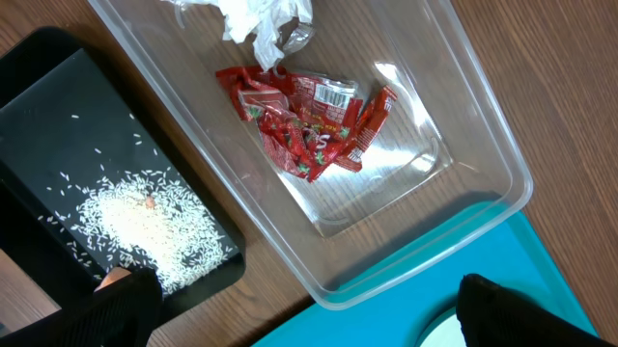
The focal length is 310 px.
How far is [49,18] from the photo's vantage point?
28.1 centimetres

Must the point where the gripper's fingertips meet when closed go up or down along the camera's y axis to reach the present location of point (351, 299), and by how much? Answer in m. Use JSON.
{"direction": "down", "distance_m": 0.064}

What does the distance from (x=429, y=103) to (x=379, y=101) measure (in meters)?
0.060

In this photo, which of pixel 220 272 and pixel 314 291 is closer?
pixel 314 291

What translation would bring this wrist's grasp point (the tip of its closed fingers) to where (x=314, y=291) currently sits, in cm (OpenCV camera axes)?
(0.5, 5.7, 14.6)

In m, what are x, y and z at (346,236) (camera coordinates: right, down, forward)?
(0.039, 0.067, 0.339)

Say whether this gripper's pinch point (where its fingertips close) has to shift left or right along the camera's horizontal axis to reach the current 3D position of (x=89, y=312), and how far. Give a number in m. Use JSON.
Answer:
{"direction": "left", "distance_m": 0.046}

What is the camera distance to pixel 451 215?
334 millimetres

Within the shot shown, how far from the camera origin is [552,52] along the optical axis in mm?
295

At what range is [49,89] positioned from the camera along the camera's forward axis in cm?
29.2

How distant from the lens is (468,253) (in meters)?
0.344

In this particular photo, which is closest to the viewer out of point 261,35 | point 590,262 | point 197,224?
point 261,35

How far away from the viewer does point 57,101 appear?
0.295 metres

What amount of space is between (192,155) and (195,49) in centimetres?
10.1

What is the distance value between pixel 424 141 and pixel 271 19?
184 millimetres

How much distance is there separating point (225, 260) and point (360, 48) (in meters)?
0.257

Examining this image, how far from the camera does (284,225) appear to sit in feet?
1.098

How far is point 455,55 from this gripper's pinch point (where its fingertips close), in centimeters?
19.5

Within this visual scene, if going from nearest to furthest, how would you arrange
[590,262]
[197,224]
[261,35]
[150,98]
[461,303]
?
1. [461,303]
2. [261,35]
3. [150,98]
4. [197,224]
5. [590,262]

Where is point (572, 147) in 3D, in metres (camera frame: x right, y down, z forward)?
(0.270, -0.027, 0.319)

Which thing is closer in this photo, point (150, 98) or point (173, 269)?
point (150, 98)

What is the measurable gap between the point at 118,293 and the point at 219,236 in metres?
0.264

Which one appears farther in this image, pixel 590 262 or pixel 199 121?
pixel 590 262

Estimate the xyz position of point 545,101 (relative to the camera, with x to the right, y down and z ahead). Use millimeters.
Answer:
(233, -72, 307)

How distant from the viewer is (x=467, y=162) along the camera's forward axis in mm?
320

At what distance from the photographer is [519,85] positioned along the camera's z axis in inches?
11.89

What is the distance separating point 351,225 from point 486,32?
0.745 ft
